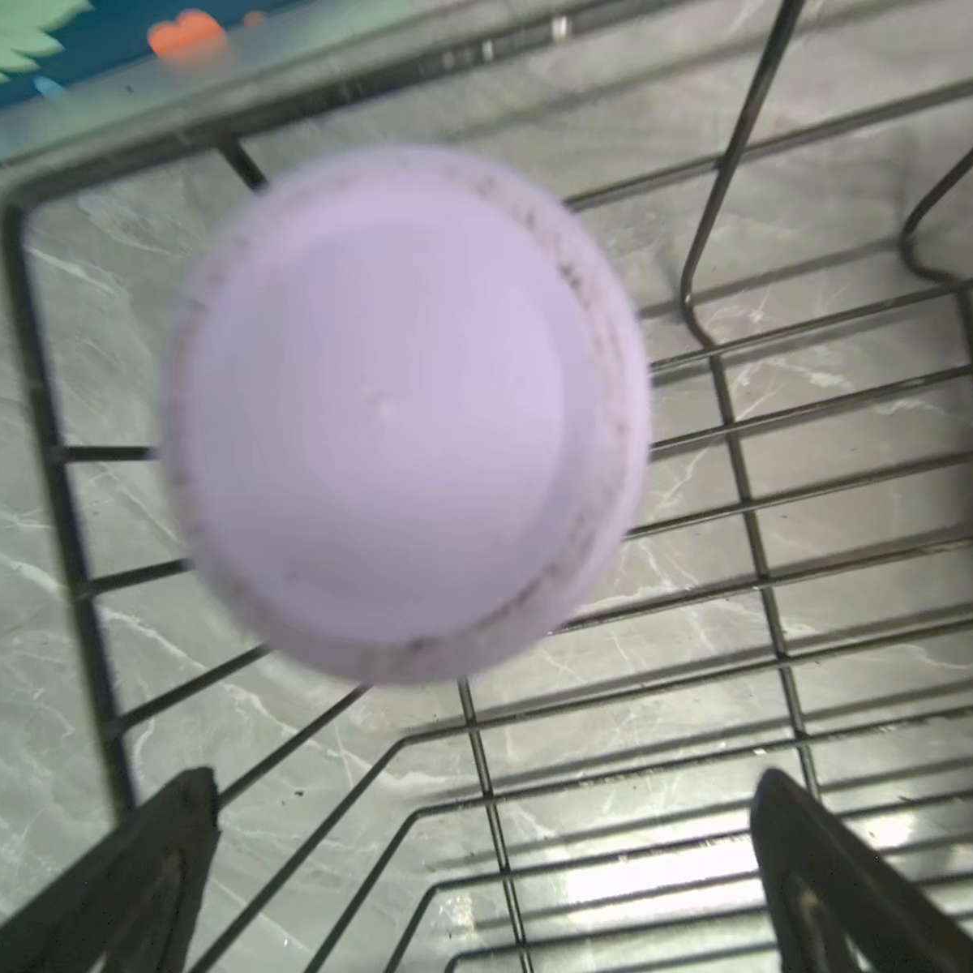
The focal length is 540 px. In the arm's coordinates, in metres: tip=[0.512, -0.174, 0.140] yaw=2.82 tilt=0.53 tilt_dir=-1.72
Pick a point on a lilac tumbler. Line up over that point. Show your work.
Lilac tumbler: pixel (404, 412)
Where the gripper would land: (512, 646)
Offset right in the image ≈ -0.004 m
Offset up in the image ≈ 0.058 m
Image right, in the arm's axes = (cos(yaw), sin(yaw)) = (cos(2.82), sin(2.82)) = (-0.949, 0.316)
Image up, in the arm's axes = (-sin(yaw), cos(yaw)) = (-0.316, -0.949)
Move = offset right · image right + offset up · image up = -0.004 · (-0.949, 0.316) + 0.058 · (-0.316, -0.949) = (-0.015, -0.056) m
Goal = tip + move = (0.512, -0.174) + (-0.015, -0.056) = (0.497, -0.230) m
Distance to move = √((-0.015)² + (-0.056)²) = 0.058 m
Lined up to begin with (within 0.02 m)? 0.058 ≥ 0.02, so no
